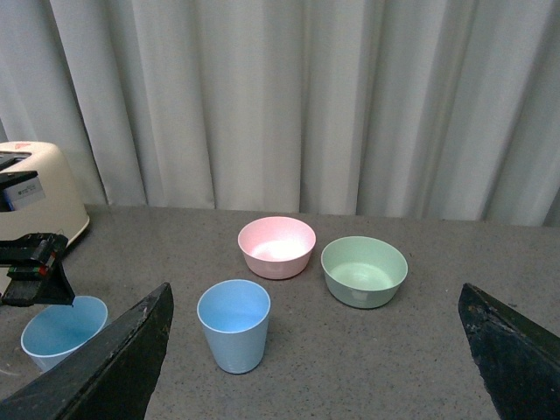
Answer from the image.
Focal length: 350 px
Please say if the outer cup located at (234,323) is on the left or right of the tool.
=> Left.
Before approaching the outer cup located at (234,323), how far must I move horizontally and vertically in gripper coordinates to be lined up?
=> Left 6.4 cm, down 25.2 cm.
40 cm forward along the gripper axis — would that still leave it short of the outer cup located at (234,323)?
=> Nope.
